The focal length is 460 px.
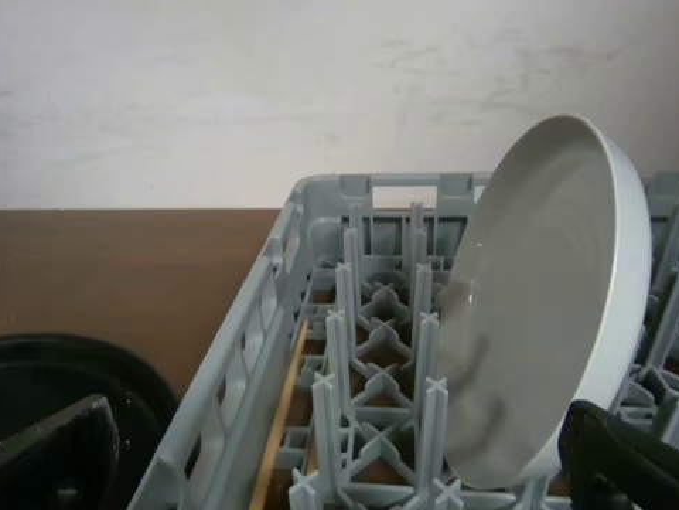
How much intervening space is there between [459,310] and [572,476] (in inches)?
9.23

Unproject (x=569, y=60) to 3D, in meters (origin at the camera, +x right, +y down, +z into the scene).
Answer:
(0.259, -0.220, 0.518)

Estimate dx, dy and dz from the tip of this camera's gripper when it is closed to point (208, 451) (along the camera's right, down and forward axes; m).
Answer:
(-0.057, 0.054, 0.112)

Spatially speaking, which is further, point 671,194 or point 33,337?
point 671,194

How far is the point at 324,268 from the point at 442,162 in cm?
23.3

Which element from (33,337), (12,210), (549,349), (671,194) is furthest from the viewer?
(12,210)

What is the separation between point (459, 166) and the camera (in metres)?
0.589

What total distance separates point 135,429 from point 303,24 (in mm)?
455

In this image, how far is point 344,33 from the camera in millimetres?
529

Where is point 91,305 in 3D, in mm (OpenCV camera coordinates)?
(-251, 51, 457)

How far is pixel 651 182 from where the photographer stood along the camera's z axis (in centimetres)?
41.7

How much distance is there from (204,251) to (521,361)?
0.402 m

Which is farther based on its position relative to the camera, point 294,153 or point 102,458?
point 294,153

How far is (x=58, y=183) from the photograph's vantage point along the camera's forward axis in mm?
661

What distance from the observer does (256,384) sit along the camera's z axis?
0.268 metres

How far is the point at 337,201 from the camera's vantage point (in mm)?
452

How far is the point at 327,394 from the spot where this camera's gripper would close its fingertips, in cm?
12.7

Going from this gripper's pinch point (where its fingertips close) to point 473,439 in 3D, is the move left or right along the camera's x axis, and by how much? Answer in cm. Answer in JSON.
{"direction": "right", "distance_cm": 7.7}

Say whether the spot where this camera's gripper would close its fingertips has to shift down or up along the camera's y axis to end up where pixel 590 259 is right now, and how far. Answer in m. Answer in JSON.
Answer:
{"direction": "up", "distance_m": 0.032}

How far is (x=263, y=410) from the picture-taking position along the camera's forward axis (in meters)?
0.279

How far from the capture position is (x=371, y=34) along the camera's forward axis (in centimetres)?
52.7

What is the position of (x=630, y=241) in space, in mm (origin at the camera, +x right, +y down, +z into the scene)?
(98, -5, 156)

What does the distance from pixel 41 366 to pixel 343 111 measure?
0.419 metres

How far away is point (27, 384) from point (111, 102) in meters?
0.392

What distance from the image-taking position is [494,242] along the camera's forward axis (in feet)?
0.981

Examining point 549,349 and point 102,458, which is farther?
point 549,349

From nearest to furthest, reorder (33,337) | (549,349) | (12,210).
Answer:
(549,349)
(33,337)
(12,210)
